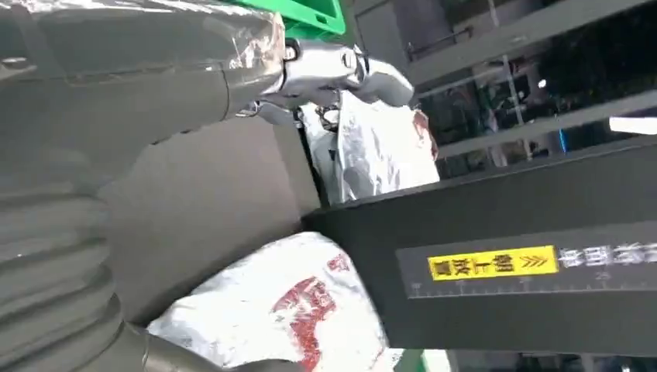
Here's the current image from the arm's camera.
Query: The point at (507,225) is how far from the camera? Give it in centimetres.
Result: 27.8 centimetres
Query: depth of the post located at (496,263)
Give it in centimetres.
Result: 28.8 centimetres
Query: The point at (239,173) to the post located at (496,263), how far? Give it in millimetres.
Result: 239 millimetres
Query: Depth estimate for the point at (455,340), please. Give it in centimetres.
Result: 31.9 centimetres
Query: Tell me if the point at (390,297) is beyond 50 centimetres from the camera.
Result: nope
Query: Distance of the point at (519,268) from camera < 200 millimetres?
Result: nope
